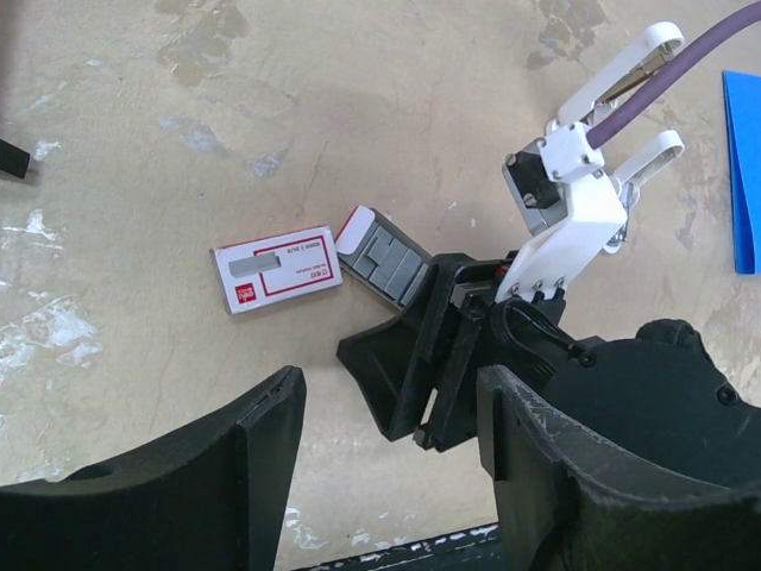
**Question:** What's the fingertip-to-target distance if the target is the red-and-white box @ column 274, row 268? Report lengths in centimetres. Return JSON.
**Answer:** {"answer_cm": 16.8}

